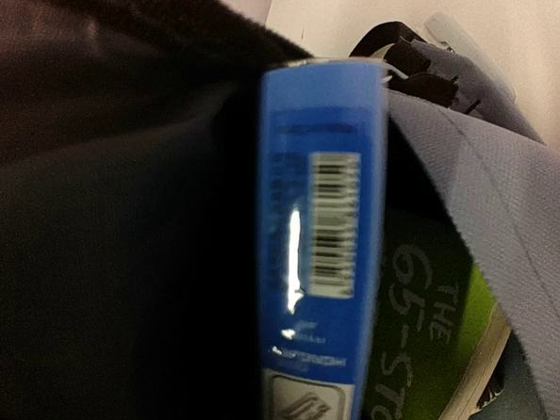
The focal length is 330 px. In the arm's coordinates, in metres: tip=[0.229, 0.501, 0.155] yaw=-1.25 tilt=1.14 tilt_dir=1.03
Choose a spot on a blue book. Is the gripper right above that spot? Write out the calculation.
Blue book: at (321, 254)
Going straight down, the gripper lands at: (488, 342)
Offset right in the image ≈ 0.041 m (as if seen from straight overhead; perspective puts the point's pixel left of the landing spot)
Offset up in the image ≈ 0.034 m
Image right, in the arm's axes = (cos(yaw), sin(yaw)) = (cos(-1.25), sin(-1.25)) = (0.315, -0.949)
Image up, in the arm's axes = (-sin(yaw), cos(yaw)) = (0.949, 0.315)
Move = offset right × image right + offset up × image up = 0.041 × (0.315, -0.949) + 0.034 × (0.949, 0.315) = (0.045, -0.028) m
New position = tip + move = (0.229, 0.501) + (0.045, -0.028) = (0.274, 0.473) m
Distance to move = √(0.045² + (-0.028)²) = 0.053 m
Lined up (within 0.02 m)? 0.053 ≥ 0.02, so no
